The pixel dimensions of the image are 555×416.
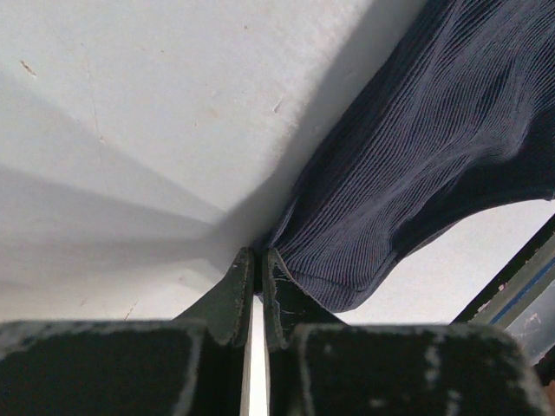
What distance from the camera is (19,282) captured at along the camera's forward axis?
0.373 ft

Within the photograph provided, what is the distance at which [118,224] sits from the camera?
0.121 metres

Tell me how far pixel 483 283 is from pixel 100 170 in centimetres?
34.1

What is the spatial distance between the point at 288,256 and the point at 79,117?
9.5 centimetres

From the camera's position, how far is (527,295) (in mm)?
419

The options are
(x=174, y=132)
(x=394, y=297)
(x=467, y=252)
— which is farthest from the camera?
(x=467, y=252)

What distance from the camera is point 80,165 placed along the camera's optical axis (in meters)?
0.104

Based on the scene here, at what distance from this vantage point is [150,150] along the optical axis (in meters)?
0.113

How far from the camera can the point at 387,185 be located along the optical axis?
0.161 metres

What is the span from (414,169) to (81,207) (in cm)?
13.2

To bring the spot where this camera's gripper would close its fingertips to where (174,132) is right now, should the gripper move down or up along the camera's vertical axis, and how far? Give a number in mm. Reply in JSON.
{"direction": "up", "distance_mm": 43}

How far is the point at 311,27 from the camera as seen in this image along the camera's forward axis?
11.8 cm

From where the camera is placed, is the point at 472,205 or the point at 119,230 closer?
the point at 119,230

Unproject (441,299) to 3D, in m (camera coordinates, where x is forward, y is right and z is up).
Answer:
(0.309, 0.134, -0.075)

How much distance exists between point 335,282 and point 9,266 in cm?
13.6

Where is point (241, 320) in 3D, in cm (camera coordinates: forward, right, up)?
(8.0, -0.8, -2.4)

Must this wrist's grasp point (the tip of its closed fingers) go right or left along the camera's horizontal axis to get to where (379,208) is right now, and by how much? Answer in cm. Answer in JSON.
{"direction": "right", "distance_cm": 5.4}

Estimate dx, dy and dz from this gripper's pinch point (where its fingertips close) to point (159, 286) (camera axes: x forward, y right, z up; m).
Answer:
(-0.004, -0.039, -0.012)

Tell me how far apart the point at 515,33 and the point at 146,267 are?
0.175 m

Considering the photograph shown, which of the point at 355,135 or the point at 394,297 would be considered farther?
the point at 394,297

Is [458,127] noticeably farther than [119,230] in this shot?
Yes

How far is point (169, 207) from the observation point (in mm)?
127

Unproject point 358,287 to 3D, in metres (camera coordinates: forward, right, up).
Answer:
(0.198, 0.042, -0.042)

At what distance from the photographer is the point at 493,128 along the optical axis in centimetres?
17.6

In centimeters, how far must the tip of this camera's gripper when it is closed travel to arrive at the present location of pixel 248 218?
1.6

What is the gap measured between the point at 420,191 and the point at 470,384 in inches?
6.52

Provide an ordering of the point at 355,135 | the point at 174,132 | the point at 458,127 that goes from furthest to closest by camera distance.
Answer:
the point at 458,127 > the point at 355,135 > the point at 174,132
